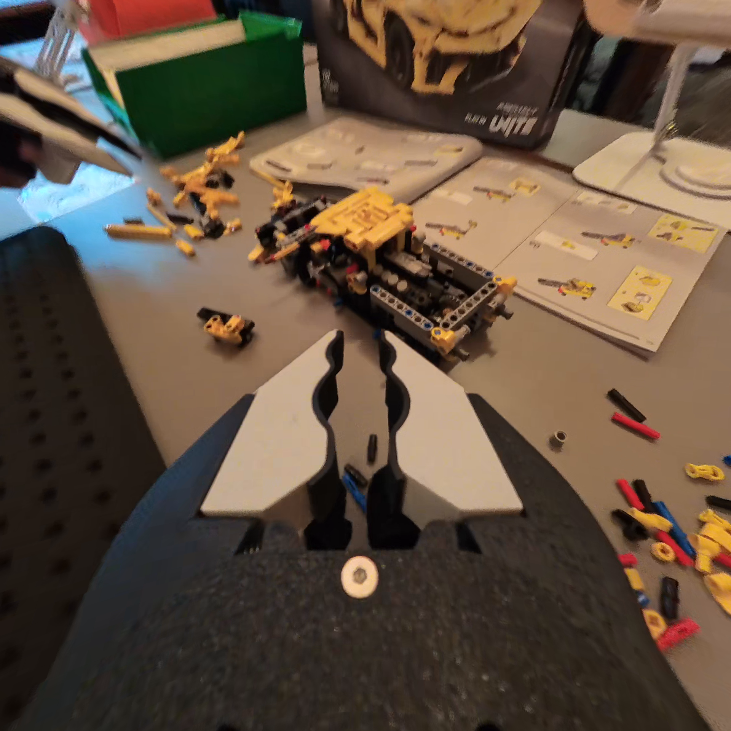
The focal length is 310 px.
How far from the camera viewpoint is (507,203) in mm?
327

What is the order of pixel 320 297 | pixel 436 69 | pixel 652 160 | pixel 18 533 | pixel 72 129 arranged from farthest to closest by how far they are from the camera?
pixel 436 69, pixel 652 160, pixel 72 129, pixel 320 297, pixel 18 533

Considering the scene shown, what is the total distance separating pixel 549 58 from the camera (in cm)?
33.6

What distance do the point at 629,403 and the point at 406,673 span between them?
22.2cm

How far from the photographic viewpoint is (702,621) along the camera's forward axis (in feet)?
0.449

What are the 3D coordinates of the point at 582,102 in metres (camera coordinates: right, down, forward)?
(1.260, -1.530, 1.783)

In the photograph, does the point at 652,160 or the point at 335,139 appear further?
the point at 335,139

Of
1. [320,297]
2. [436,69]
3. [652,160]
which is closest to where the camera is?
[320,297]

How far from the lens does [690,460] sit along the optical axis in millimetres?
176

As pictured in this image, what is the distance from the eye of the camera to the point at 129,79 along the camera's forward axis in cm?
38.4

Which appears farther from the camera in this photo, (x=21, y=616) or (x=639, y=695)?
(x=21, y=616)

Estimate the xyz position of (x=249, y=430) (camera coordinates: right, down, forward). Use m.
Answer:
(-0.031, 0.017, 0.082)

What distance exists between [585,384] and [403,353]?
0.543 feet

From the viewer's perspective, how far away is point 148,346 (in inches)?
10.04

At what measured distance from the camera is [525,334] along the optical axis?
236 mm

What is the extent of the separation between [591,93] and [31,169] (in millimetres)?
2621

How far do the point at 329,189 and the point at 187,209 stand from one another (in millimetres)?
179

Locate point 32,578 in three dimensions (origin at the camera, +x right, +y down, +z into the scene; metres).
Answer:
(-0.159, 0.102, 0.147)

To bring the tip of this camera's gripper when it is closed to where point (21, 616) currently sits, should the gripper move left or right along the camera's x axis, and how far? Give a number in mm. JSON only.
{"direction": "left", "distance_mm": 154}

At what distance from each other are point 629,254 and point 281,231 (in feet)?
1.047

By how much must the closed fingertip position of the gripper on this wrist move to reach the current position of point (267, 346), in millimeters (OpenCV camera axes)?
(-78, 0, 95)

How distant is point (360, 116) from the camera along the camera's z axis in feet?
1.683

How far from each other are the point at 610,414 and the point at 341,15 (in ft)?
2.024

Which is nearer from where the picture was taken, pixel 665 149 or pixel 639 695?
pixel 639 695

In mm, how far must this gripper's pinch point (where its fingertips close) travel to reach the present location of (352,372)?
78

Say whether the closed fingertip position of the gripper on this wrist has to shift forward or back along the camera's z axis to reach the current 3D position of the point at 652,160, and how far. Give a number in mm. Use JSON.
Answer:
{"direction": "forward", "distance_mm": 210}

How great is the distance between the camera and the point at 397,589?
4.8 centimetres
